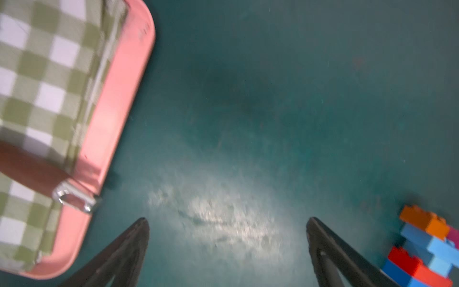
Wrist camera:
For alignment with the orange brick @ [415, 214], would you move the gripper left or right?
right
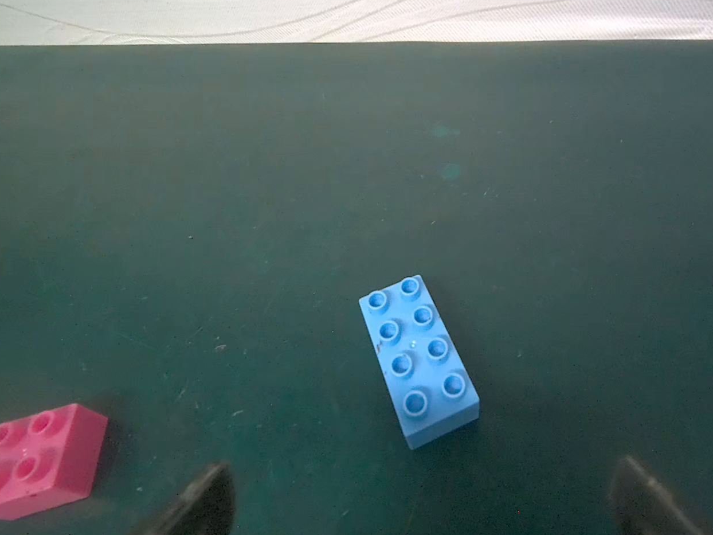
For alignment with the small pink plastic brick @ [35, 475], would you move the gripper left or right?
left
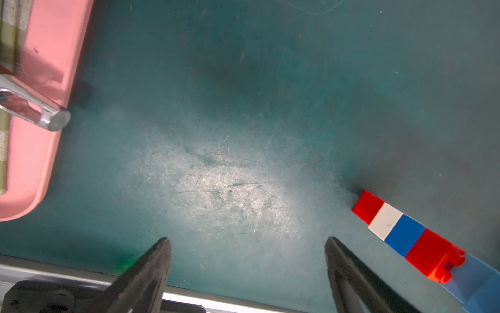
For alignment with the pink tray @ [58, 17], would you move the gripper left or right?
left
